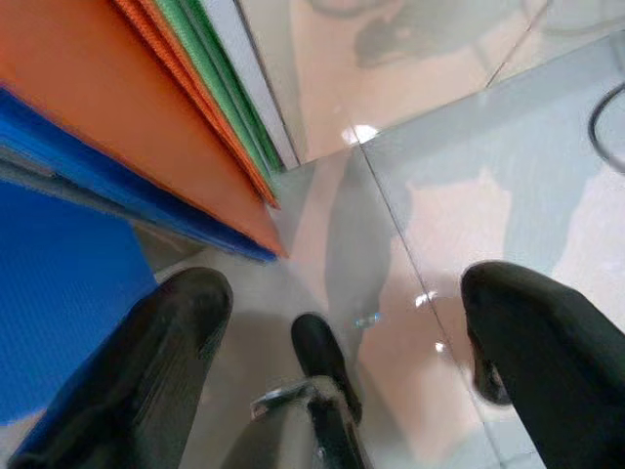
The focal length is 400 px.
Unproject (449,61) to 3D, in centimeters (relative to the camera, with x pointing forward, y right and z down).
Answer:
(45.4, 15.6, -20.1)

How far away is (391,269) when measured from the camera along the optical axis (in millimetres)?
641

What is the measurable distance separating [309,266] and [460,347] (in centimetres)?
27.2

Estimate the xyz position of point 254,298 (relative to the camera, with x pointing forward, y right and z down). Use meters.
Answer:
(0.652, -0.096, 0.101)

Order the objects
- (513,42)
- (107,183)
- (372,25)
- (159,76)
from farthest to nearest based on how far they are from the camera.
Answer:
(513,42), (372,25), (159,76), (107,183)

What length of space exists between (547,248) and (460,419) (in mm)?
299

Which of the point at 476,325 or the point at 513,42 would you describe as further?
the point at 513,42

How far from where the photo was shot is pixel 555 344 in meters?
0.068

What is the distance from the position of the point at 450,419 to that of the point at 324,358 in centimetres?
21.9

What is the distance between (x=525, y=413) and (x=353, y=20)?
29.2 cm

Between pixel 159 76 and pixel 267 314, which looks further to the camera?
pixel 267 314

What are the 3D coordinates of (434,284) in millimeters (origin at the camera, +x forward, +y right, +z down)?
(633, 191, 77)

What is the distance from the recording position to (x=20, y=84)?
0.105m

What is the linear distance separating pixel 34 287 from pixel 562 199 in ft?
2.233

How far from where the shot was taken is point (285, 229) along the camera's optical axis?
65.3 cm

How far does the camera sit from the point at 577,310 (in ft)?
0.227

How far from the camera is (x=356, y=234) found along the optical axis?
0.646 meters

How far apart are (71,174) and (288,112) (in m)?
0.298

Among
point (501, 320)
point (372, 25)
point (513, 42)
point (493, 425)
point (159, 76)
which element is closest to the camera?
point (501, 320)

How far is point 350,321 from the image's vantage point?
64.2 cm

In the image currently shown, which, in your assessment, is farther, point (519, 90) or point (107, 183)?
point (519, 90)

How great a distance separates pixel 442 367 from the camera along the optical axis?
62.6 cm

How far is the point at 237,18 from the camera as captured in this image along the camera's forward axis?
0.793ft
